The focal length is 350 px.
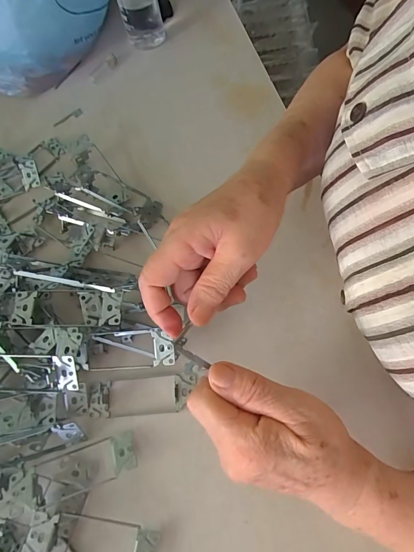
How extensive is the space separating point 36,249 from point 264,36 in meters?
0.76

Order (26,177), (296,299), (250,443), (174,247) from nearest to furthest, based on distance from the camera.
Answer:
(250,443)
(174,247)
(296,299)
(26,177)

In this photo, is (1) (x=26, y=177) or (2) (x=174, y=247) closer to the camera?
(2) (x=174, y=247)

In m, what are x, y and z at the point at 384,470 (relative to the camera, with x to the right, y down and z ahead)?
(0.124, 0.135, 0.244)

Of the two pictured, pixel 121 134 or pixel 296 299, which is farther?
pixel 121 134

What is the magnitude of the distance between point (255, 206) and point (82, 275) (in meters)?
0.23

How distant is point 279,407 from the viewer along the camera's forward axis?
0.740 ft

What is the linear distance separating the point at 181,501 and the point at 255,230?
0.824 feet

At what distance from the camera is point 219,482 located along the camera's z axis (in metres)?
0.33

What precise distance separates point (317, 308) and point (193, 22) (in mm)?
492

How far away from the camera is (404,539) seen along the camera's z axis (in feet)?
0.77

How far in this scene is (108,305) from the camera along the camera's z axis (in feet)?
1.16

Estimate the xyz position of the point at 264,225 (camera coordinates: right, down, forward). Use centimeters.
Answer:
(4.2, -3.7, 24.9)

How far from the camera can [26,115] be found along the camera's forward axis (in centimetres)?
48.0

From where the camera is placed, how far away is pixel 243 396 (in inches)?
8.98

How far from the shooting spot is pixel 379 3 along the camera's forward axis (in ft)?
0.85

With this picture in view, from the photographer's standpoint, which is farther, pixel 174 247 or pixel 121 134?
pixel 121 134

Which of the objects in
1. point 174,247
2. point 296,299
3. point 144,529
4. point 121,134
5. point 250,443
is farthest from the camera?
point 121,134

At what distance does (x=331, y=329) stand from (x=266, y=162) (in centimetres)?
19.2

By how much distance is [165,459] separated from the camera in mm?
333

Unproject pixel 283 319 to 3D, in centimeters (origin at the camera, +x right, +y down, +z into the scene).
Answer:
(8.1, 4.5, 36.5)

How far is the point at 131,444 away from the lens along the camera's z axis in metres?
0.34

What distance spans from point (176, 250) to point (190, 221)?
23 millimetres
